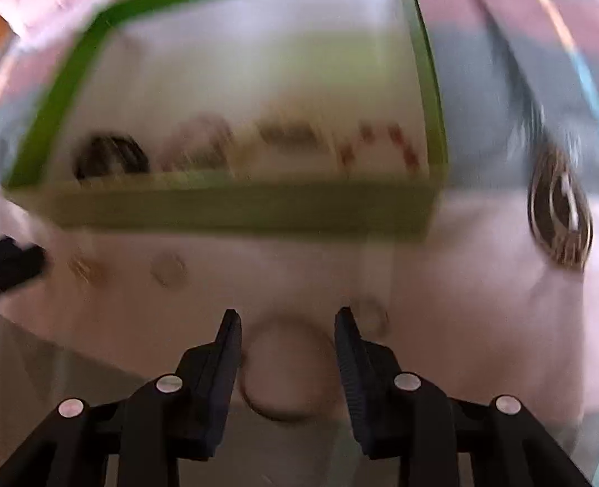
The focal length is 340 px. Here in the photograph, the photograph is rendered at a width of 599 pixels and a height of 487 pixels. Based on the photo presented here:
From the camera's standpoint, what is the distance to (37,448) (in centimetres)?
4.8

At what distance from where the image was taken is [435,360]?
0.161m

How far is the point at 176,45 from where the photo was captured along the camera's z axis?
0.912 ft

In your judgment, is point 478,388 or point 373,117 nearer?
point 478,388

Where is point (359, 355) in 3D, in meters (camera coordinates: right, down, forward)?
(0.017, 0.032, 0.092)

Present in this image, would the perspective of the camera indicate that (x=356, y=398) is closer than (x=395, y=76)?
Yes

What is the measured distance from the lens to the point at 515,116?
185 millimetres

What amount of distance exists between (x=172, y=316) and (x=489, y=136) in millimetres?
231

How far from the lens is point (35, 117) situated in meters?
0.194

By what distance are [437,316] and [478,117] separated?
13.3cm

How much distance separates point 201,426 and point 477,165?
0.198 meters

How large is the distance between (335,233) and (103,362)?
0.577 ft

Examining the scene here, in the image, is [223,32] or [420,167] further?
[223,32]

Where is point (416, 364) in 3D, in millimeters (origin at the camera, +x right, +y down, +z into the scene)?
(61, 63, 163)

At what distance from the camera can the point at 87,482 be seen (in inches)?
1.93

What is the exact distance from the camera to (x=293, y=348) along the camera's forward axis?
0.178 m

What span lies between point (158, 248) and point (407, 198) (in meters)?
0.158

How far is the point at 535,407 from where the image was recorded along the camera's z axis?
136mm

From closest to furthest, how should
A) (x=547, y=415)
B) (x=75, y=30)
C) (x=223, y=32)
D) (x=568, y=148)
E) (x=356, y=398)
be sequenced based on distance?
1. (x=356, y=398)
2. (x=547, y=415)
3. (x=568, y=148)
4. (x=223, y=32)
5. (x=75, y=30)

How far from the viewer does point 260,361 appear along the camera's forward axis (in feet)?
0.589

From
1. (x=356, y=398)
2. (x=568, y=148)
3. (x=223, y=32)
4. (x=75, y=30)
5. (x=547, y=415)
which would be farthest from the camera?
(x=75, y=30)

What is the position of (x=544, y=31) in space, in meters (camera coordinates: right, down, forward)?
(0.226, -0.190, 0.206)

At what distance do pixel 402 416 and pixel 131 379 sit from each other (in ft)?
0.600
